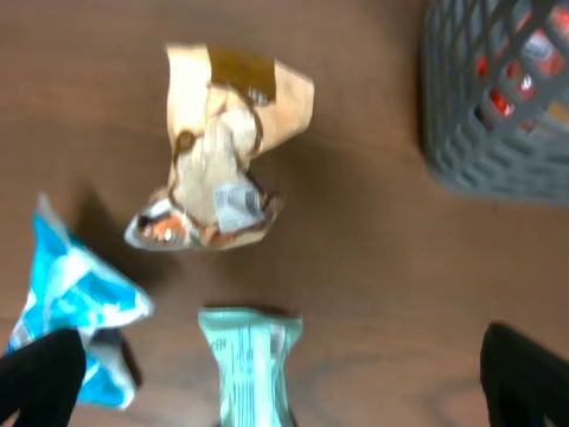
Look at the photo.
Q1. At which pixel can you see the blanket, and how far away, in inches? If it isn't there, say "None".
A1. None

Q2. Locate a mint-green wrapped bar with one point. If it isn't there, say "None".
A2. (253, 363)

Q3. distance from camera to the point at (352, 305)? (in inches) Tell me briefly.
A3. The distance between the lens and the point at (352, 305) is 13.6 inches.

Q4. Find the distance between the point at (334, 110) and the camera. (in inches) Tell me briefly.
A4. In camera coordinates, the point at (334, 110) has a depth of 16.0 inches.

